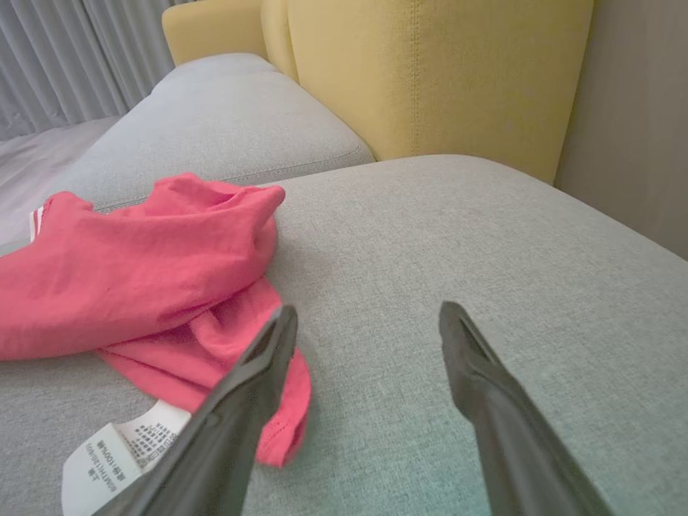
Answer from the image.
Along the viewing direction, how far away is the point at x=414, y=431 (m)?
Approx. 0.143m.
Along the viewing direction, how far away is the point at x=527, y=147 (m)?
Approx. 0.575m.
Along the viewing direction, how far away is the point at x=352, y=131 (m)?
Approx. 0.671m.
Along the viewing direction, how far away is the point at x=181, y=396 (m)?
Approx. 0.161m.
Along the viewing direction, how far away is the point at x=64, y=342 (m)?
Approx. 0.174m.
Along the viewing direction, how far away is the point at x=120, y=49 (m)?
Approx. 2.983m.
